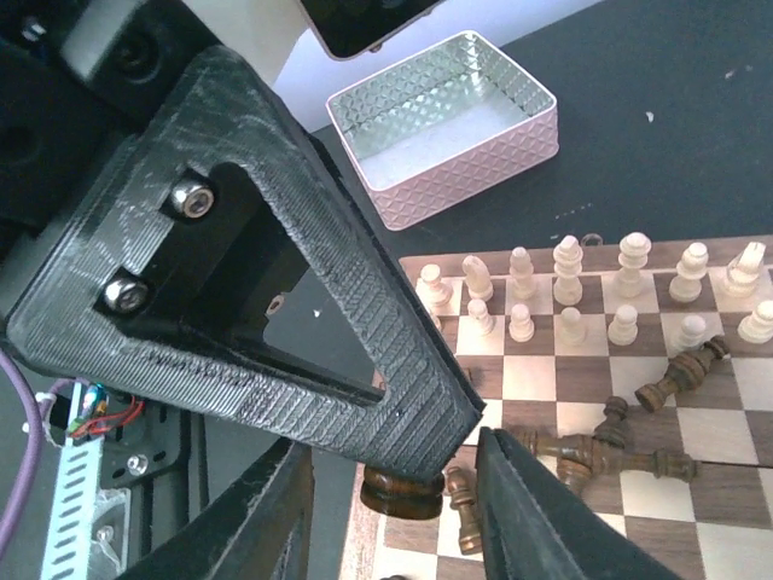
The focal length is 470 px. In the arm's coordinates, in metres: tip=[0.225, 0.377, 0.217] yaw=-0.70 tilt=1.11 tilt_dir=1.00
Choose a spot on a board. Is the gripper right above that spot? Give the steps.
Board: pixel (707, 526)
Where the gripper would land: (395, 455)
Offset right in the picture ~ 0.103 m
Offset up in the picture ~ 0.014 m (measured parallel to the ground, though from here the point appears below the landing spot)
Picture right, in the arm's axes = (cos(yaw), sin(yaw)) = (cos(-0.70), sin(-0.70)) = (0.765, -0.644)
Picture up, in the arm's axes = (-sin(yaw), cos(yaw)) = (0.644, 0.765)
Move = offset right * picture right + offset up * picture up = 0.103 * (0.765, -0.644) + 0.014 * (0.644, 0.765) = (0.088, -0.056) m
New position = tip + move = (0.225, 0.377) + (0.088, -0.056) = (0.313, 0.321) m
Length of the move = sqrt(0.088**2 + (-0.056)**2) = 0.104 m
Lined up (within 0.02 m)? 0.104 >= 0.02, so no
